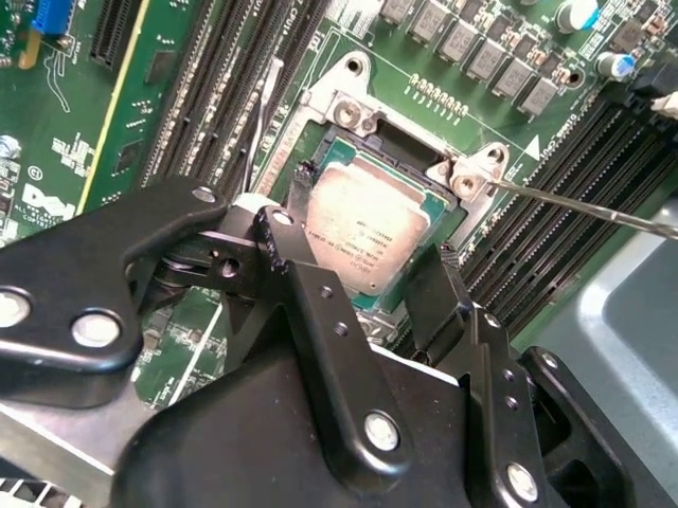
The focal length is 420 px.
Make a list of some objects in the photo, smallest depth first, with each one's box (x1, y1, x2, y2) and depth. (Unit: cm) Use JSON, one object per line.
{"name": "black RAM slot", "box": [90, 0, 141, 72], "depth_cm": 11.9}
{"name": "silver capacitor", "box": [595, 52, 636, 80], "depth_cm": 12.2}
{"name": "black RAM slot", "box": [167, 0, 249, 176], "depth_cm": 12.9}
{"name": "black RAM slot", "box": [219, 0, 332, 199], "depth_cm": 12.9}
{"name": "black RAM slot", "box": [194, 1, 289, 182], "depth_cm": 13.2}
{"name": "black RAM slot", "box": [139, 0, 216, 186], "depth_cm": 13.2}
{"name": "green computer motherboard", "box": [0, 0, 678, 406], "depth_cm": 13.9}
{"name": "black RAM slot", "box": [462, 84, 678, 334], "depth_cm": 14.0}

